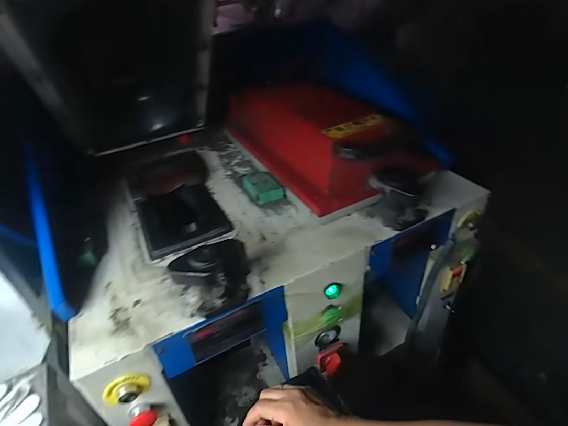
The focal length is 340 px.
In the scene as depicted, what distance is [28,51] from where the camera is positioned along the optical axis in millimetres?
476

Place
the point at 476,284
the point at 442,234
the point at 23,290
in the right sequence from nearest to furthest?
the point at 23,290 → the point at 442,234 → the point at 476,284

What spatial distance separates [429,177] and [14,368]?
0.856 m

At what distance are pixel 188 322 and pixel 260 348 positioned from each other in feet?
1.408

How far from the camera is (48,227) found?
54.3 cm

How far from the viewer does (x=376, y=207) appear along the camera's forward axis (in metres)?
0.654

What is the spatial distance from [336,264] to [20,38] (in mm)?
547

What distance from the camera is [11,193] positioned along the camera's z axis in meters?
0.637

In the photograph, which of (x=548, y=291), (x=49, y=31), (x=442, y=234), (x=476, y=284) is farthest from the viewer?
(x=476, y=284)

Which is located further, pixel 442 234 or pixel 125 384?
pixel 442 234

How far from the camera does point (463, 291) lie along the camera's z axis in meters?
1.476

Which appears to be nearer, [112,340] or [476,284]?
[112,340]

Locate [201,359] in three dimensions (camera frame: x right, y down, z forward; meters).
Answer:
(-0.128, 0.228, 0.537)

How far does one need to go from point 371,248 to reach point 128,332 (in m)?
0.400

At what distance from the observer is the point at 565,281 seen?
1.060m

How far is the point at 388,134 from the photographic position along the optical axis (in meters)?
0.674

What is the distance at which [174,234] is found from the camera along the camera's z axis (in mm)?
659

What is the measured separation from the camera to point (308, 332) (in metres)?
0.641

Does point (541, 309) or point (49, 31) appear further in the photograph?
point (541, 309)

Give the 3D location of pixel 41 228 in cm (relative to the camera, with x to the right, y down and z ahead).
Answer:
(-38.0, 2.4, 53.9)

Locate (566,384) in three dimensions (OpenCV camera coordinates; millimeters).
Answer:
(978, 595, 1194)

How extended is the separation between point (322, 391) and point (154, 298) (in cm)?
33.3

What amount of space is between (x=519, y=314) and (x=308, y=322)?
108.8 cm
